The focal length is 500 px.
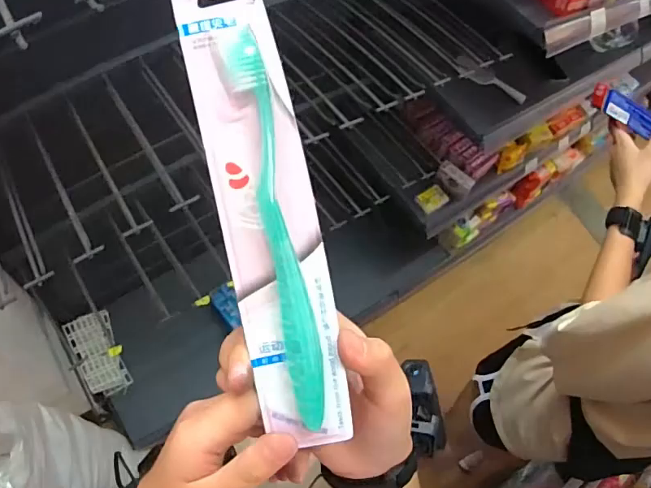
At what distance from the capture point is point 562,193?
6.306 feet

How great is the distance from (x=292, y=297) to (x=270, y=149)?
6.1 centimetres

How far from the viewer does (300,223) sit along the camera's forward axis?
0.21 meters

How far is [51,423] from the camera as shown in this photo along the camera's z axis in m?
0.83

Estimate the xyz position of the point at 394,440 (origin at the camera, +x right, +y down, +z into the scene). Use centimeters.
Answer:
(4.1, 10.3, 25.2)

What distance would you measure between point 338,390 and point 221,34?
0.16 m

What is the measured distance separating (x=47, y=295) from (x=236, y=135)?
110.5 cm

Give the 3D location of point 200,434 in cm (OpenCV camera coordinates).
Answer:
(-5.4, 8.6, 20.9)

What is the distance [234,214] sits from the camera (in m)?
0.21

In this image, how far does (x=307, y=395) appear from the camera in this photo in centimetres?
20.5

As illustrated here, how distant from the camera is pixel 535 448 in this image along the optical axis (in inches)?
27.13

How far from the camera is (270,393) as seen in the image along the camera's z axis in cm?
21.2

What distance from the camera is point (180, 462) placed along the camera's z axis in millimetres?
211

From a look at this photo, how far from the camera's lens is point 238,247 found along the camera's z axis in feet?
0.69

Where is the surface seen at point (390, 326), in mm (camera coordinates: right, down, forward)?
(206, 249, 1525)
